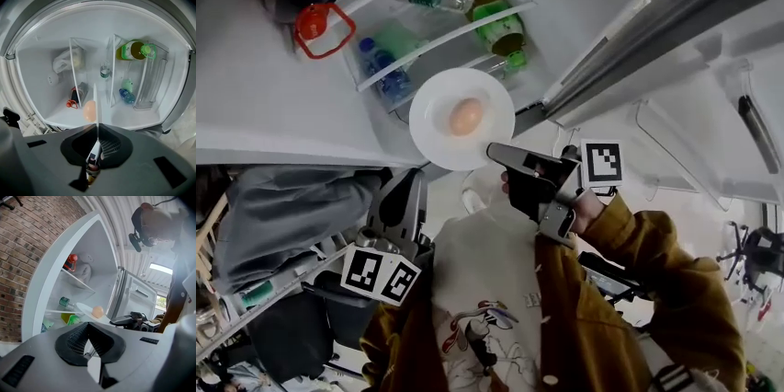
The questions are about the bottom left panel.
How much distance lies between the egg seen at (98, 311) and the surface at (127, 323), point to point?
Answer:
114 millimeters
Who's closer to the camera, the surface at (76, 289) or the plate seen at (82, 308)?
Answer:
the plate seen at (82, 308)
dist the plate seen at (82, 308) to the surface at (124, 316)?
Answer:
158 millimeters
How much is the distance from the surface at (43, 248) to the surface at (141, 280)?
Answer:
981 millimeters
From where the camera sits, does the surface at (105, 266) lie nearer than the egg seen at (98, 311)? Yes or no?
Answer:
no
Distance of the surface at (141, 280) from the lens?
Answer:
479 millimeters
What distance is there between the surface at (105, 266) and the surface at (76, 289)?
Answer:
399 millimeters
